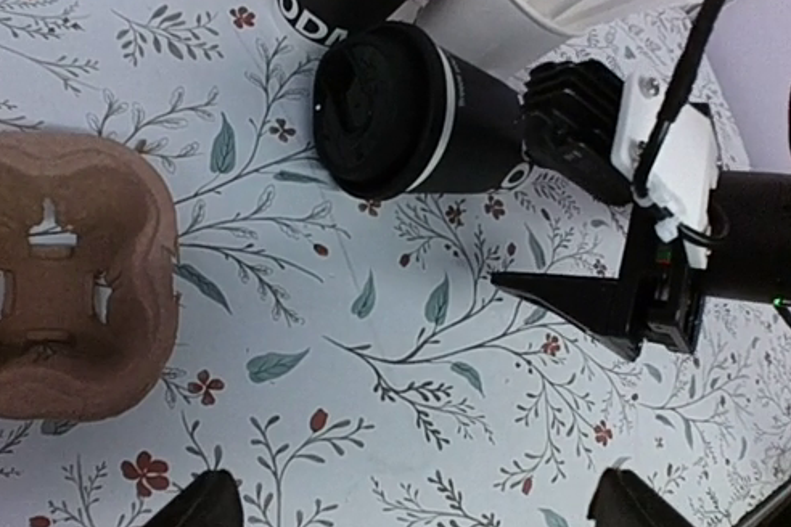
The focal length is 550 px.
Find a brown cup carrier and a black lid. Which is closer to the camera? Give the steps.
Brown cup carrier: pixel (40, 320), depth ≈ 18.3 cm
Black lid: pixel (380, 84), depth ≈ 24.9 cm
Depths: 18.3 < 24.9
Answer: brown cup carrier
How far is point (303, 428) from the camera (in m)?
0.233
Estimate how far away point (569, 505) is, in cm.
29.7
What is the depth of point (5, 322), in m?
0.174
